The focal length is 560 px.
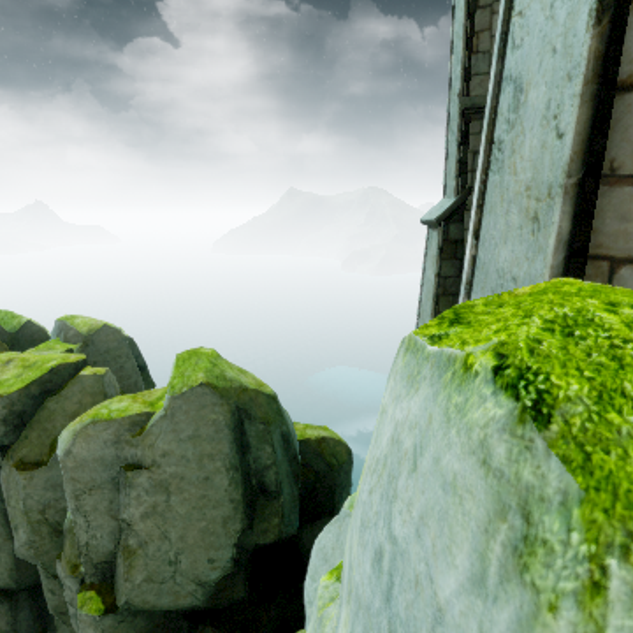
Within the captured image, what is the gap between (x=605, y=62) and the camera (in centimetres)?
247

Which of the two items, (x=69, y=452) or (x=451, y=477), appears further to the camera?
(x=69, y=452)

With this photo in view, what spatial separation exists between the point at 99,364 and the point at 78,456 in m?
7.01

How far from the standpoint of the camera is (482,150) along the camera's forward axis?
10.4 ft

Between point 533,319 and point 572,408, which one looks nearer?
point 572,408

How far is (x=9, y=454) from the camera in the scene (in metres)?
15.1

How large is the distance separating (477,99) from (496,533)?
11034 millimetres

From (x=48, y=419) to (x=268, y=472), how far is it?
6983 millimetres

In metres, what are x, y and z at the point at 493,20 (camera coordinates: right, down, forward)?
(3.13, -5.12, 10.49)

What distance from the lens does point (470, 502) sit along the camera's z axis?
2.78 ft

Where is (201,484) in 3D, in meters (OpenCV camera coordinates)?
(-2.49, 3.72, 11.93)

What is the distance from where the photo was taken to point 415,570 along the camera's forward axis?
3.24 feet

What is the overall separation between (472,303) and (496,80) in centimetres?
211

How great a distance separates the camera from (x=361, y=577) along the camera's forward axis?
1345mm

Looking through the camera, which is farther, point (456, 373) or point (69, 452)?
point (69, 452)

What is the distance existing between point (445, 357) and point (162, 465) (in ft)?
38.7

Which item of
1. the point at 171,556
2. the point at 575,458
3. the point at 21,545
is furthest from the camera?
the point at 21,545

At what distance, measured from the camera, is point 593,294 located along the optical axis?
1149mm

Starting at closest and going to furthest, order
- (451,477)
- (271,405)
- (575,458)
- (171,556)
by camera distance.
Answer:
(575,458)
(451,477)
(171,556)
(271,405)

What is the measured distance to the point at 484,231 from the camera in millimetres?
3179

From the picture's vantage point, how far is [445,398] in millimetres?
1016

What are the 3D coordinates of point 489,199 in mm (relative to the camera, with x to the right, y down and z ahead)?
(950, -613, 3147)

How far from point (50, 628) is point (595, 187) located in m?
26.8
